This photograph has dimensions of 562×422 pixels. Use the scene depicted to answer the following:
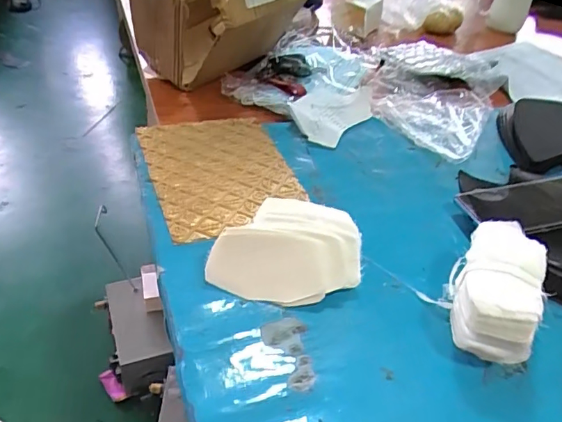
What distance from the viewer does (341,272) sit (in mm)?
413

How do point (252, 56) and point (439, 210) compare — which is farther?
point (252, 56)

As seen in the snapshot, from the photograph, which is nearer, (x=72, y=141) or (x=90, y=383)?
(x=90, y=383)

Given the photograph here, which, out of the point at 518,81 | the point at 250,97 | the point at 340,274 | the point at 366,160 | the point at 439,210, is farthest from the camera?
the point at 518,81

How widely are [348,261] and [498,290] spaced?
11.7 cm

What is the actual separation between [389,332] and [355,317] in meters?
0.030

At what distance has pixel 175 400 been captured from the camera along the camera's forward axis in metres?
0.963

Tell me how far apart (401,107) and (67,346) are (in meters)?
0.944

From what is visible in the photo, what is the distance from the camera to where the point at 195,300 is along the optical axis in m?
0.405

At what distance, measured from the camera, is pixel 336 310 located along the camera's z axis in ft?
1.349

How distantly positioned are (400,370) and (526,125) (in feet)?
1.316

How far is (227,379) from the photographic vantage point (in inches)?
14.17

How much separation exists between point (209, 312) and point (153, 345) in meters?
0.720

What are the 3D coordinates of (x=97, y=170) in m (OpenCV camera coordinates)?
(-0.594, -0.131, 1.602)

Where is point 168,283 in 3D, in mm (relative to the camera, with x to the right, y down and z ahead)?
(-95, 61, 418)

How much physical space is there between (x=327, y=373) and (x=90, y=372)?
90.3 cm

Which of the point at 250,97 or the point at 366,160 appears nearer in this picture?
the point at 366,160

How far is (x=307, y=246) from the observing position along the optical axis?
41.2 cm

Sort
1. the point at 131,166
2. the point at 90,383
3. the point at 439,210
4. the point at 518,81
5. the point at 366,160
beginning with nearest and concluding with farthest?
the point at 439,210
the point at 366,160
the point at 518,81
the point at 90,383
the point at 131,166

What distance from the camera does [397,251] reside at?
1.534 feet

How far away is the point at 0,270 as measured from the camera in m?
1.338

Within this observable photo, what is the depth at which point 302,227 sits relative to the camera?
0.419 meters

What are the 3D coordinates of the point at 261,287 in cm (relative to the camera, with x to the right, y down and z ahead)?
(-1.6, 6.3, 41.1)
